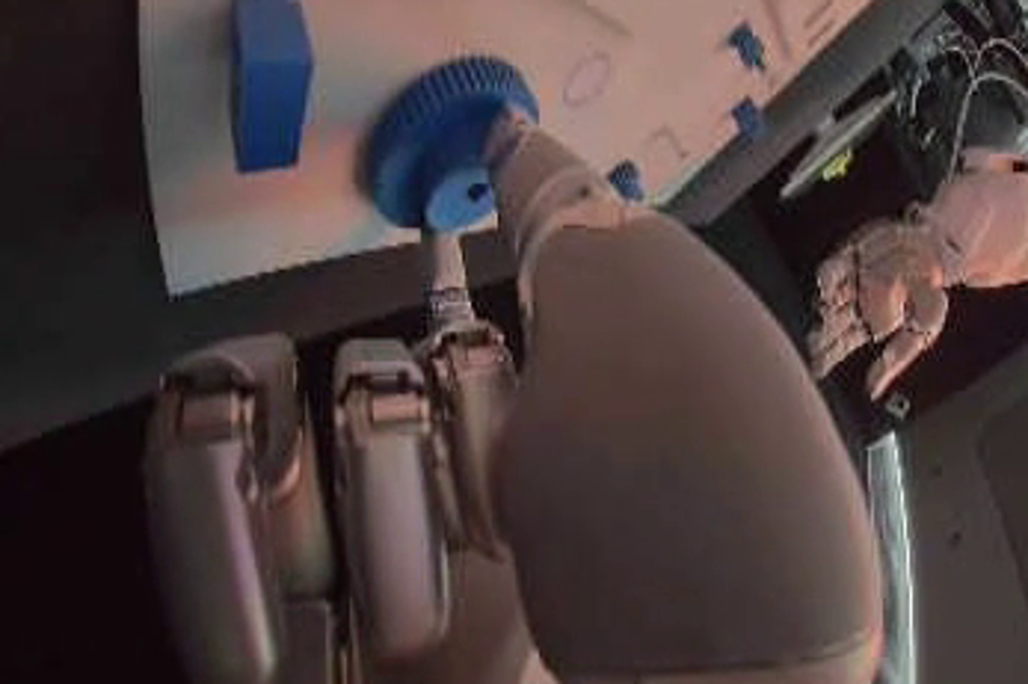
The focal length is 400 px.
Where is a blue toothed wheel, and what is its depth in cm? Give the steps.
Pixel: (448, 140)
Endpoints: (399, 227), (488, 56)
Size in pixels = √((488 − 399)² + (227 − 56)²) = 193 px
Physical size ≈ 6.0 cm
Distance = focal length × physical size ÷ size in pixels = 400 × 6.0 ÷ 193 = 12.4 cm
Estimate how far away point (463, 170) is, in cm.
12.6
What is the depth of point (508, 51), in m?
0.12
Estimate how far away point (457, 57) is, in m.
0.11
